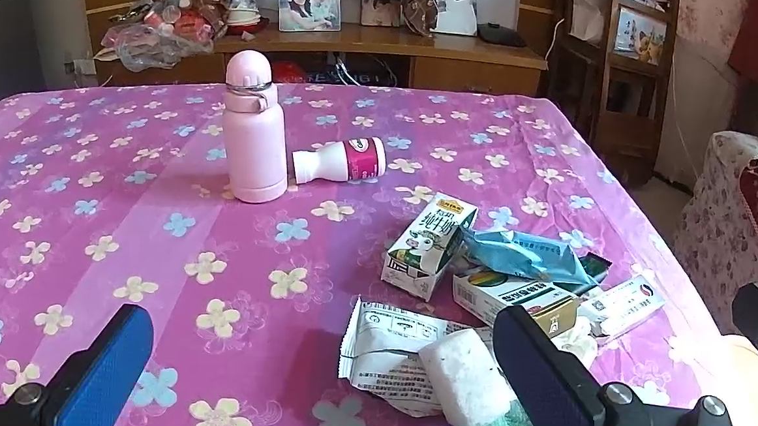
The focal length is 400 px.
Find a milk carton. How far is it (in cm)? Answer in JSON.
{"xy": [429, 245], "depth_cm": 33.5}
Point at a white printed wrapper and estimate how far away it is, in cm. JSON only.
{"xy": [393, 353], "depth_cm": 24.0}
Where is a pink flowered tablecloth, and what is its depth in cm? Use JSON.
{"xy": [60, 203], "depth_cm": 45.8}
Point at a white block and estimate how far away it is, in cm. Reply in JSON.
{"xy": [465, 379], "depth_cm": 19.6}
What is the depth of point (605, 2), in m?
1.073
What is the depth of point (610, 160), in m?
1.245
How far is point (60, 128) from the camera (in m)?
0.676
